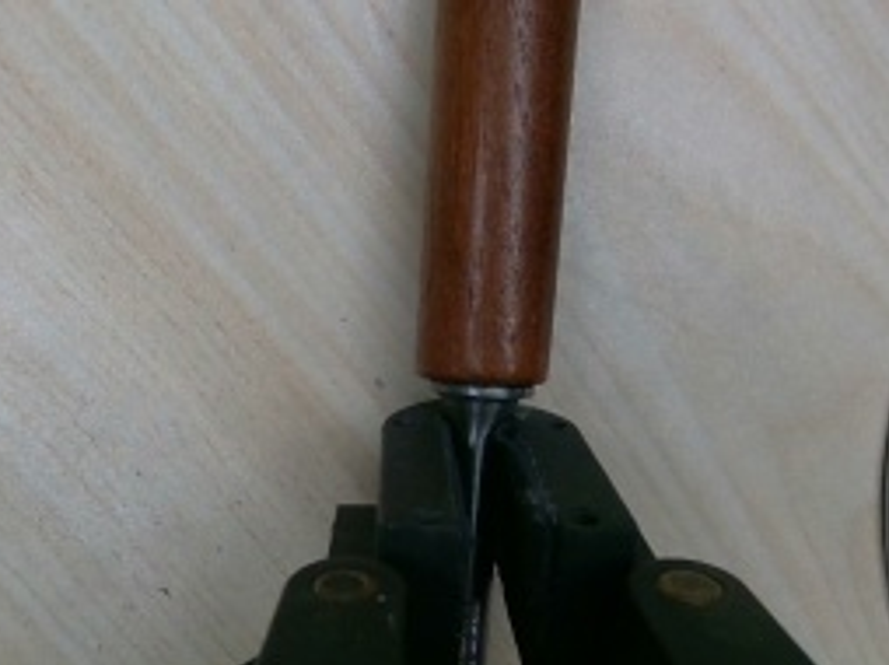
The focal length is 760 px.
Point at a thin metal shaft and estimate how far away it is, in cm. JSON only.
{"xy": [474, 407], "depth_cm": 8.9}
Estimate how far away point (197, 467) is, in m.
0.109
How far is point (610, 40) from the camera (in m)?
0.108
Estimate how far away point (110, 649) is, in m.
0.111
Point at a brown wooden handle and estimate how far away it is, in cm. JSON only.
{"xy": [505, 40], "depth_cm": 7.8}
